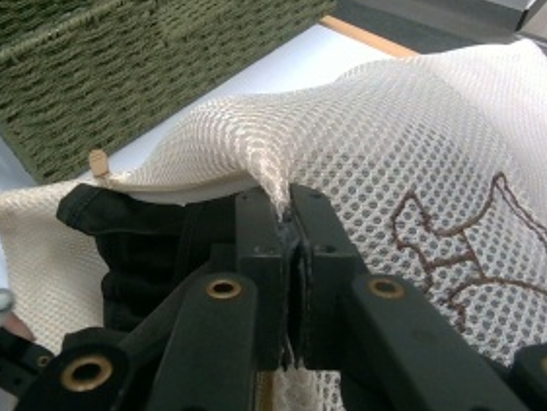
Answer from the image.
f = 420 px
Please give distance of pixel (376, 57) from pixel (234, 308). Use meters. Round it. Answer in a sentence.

The real-world distance between pixel (376, 57) and pixel (234, 308) is approximately 0.42 m.

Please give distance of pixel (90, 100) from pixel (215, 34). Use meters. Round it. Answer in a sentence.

The real-world distance between pixel (90, 100) and pixel (215, 34) is approximately 0.13 m.

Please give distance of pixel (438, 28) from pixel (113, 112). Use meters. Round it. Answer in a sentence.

The real-world distance between pixel (438, 28) and pixel (113, 112) is approximately 1.56 m.

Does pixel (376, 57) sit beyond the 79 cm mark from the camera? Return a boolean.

False

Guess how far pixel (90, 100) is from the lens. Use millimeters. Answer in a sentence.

Pixel (90, 100) sits 324 mm from the camera.

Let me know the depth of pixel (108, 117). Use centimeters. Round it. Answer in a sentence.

Relative to the camera, pixel (108, 117) sits at a depth of 34 cm.

